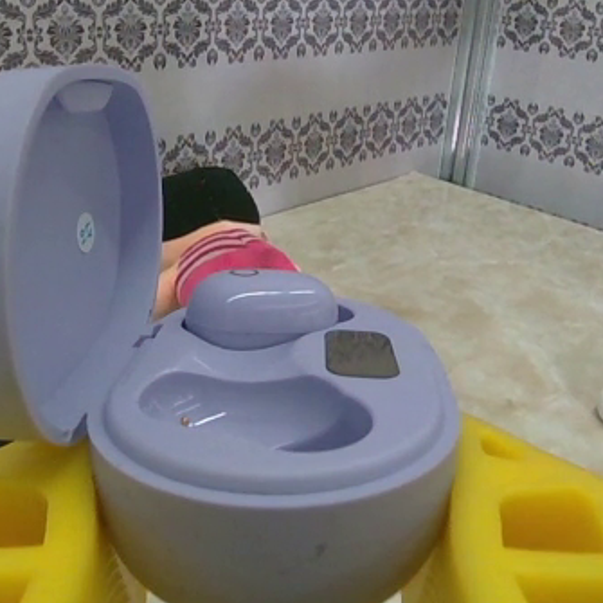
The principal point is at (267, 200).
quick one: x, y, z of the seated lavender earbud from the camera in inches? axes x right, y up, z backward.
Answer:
(-0.1, -0.6, -3.6)
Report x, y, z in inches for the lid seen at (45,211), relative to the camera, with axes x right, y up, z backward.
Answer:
(-1.0, -0.1, -3.3)
